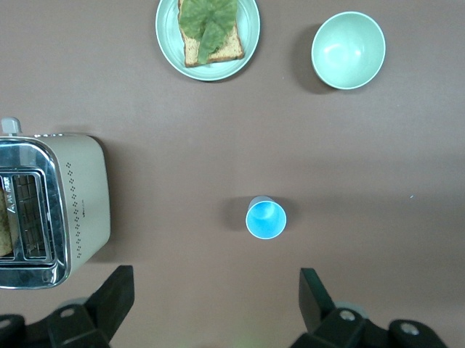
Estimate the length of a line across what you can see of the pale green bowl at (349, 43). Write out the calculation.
Actual size ≈ 13.2 cm
Edge pixels: (312, 50), (385, 50)
Size in the image = 385 − 312 = 73 px
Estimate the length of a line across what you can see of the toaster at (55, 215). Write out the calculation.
Actual size ≈ 25.6 cm
Edge pixels: (55, 134), (55, 286)
Size in the image = 286 − 134 = 152 px
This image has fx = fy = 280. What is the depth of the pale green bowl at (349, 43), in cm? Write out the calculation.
Distance from the camera = focal length × actual size ÷ size in the image = 280 × 13.2 ÷ 73 = 50.6 cm
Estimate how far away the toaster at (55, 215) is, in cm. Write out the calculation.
Distance from the camera = focal length × actual size ÷ size in the image = 280 × 25.6 ÷ 152 = 47.2 cm
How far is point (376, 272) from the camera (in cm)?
64.8
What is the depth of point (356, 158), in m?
0.602
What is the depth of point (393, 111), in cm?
58.4
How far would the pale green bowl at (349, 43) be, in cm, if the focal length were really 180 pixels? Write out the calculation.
Distance from the camera = focal length × actual size ÷ size in the image = 180 × 13.2 ÷ 73 = 32.5 cm
